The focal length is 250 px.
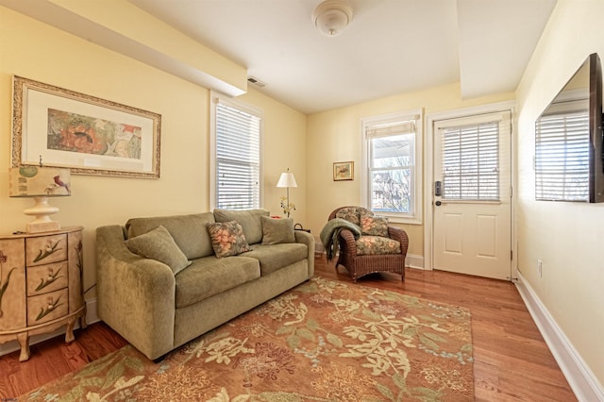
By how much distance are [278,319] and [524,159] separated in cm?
312

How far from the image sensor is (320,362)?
1.64 metres

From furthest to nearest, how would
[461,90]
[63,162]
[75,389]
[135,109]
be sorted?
[461,90] → [135,109] → [63,162] → [75,389]

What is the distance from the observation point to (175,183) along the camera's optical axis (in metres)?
2.79

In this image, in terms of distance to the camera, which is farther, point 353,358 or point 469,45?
point 469,45

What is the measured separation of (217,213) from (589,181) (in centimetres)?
290

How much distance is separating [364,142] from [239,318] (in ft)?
10.7

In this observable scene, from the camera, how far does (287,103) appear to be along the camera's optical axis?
4.26 metres

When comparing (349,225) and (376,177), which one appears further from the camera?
(376,177)

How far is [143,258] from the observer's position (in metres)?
1.85

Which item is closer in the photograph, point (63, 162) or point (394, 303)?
point (63, 162)

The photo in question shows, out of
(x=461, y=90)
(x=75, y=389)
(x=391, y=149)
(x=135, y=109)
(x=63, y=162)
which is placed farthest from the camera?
(x=391, y=149)

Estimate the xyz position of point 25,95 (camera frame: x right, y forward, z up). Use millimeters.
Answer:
(-2018, 1834, 769)

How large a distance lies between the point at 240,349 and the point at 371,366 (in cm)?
89

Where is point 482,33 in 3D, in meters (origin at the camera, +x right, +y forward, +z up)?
(1.53, 2.13, 1.42)

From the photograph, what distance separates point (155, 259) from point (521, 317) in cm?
311

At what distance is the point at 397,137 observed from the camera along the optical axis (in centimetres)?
396

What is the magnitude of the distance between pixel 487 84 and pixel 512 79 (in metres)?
0.24

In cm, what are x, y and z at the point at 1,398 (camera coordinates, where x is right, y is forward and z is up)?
(-161, 134, -106)

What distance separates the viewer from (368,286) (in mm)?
2982

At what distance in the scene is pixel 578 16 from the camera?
1.52m

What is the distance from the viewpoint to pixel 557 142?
67.6 inches

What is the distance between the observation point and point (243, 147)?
142 inches
